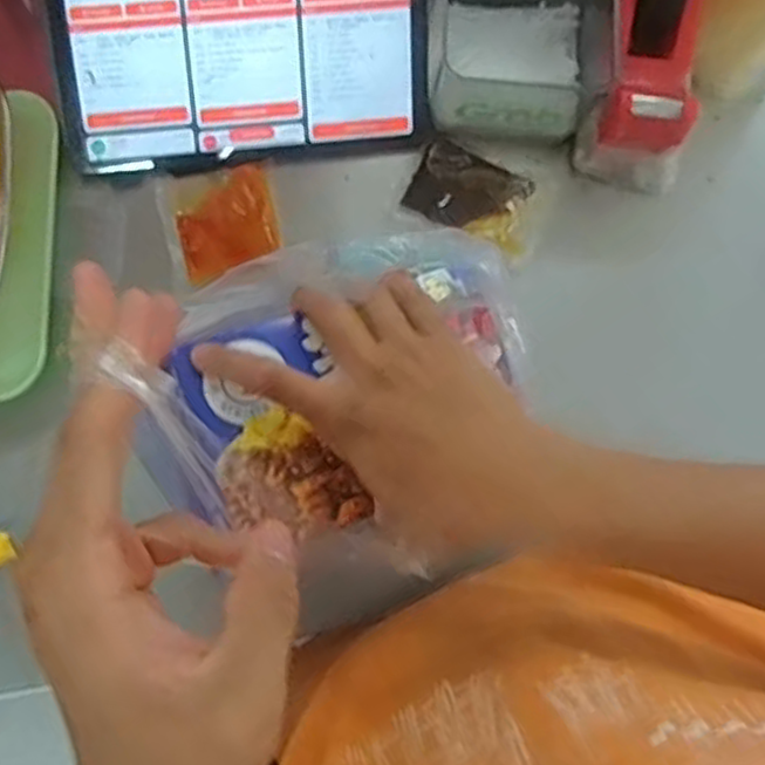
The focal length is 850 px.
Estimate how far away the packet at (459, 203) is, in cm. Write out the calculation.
Endpoints: (406, 188), (523, 243)
Real size ≈ 9.1 cm
Apparent size = sqrt((523 - 406)^2 + (243 - 188)^2) = 129 px
Distance = focal length * real size / apparent size = 850 * 9.1 / 129 = 60.0 cm
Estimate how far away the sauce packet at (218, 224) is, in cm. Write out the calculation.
Endpoints: (166, 237), (276, 209)
Real size ≈ 7.9 cm
Apparent size = sqrt((276 - 166)^2 + (237 - 209)^2) = 114 px
Distance = focal length * real size / apparent size = 850 * 7.9 / 114 = 58.9 cm
